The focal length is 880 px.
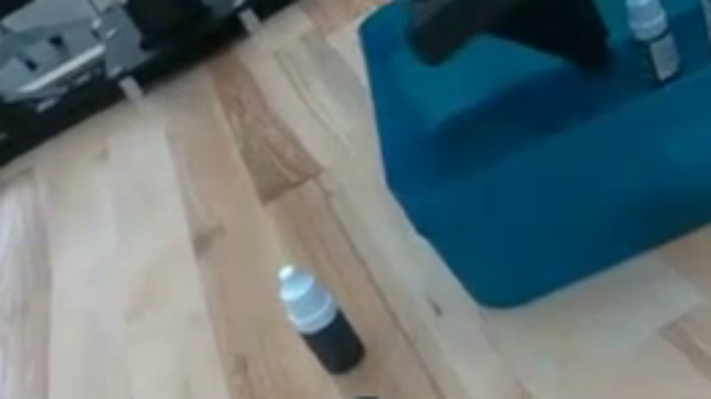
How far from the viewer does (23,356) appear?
1.610 feet

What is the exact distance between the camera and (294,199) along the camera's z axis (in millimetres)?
492

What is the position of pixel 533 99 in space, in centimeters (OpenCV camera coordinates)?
(9.3, -5.2, 45.5)

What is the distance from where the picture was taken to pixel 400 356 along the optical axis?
35.0 cm

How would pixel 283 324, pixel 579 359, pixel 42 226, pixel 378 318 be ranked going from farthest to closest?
pixel 42 226, pixel 283 324, pixel 378 318, pixel 579 359

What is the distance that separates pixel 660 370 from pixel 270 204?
0.884 ft

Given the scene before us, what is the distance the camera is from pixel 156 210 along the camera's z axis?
0.559 meters

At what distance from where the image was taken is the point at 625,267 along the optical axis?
32.7 centimetres

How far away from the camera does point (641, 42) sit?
1.352 ft

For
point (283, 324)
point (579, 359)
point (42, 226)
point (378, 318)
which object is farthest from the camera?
point (42, 226)

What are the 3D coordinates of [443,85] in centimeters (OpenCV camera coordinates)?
(4.7, -5.9, 46.4)

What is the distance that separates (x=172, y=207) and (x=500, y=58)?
0.220 m

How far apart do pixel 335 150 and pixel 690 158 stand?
0.819ft

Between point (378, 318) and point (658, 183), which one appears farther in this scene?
point (378, 318)

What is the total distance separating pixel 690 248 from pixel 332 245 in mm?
181

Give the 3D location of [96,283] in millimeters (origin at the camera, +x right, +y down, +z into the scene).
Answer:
(-143, 49, 521)

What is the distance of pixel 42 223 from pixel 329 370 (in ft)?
1.092

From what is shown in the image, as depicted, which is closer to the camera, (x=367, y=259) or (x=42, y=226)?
(x=367, y=259)

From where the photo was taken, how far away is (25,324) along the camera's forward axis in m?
0.521

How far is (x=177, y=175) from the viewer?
1.933ft

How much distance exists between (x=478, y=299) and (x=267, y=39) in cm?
43.1

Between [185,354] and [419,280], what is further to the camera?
[185,354]

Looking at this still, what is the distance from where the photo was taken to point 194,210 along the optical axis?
1.759ft
